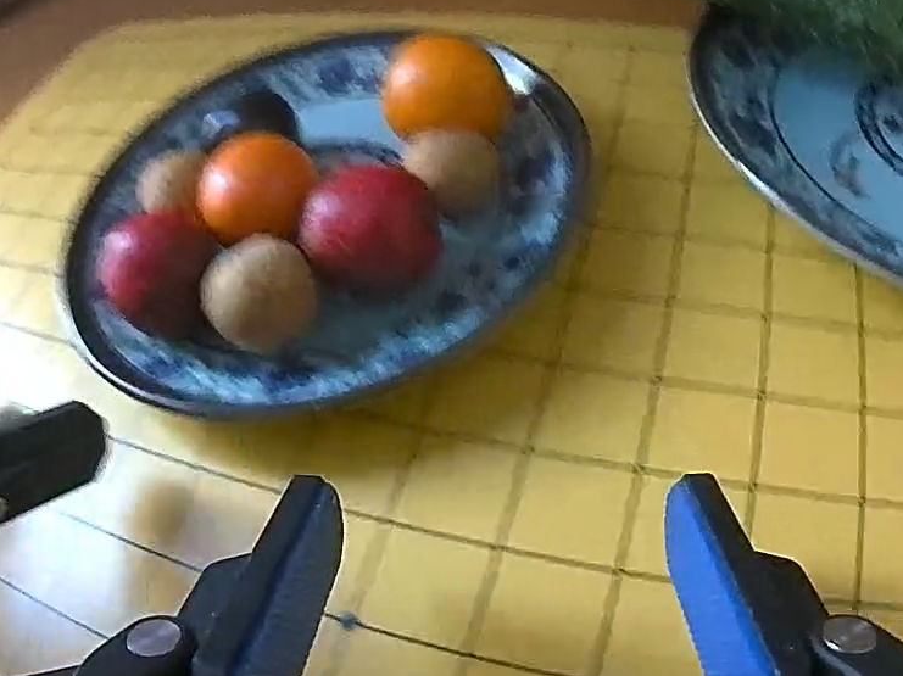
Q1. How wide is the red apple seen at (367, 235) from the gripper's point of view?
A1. 3.1 cm.

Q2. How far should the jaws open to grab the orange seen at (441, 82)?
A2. 3.4 cm.

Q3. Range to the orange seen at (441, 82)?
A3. 18.8 cm.

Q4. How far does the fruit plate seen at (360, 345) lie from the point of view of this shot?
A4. 16.8 cm.

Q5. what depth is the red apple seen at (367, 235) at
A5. 15.8 cm.

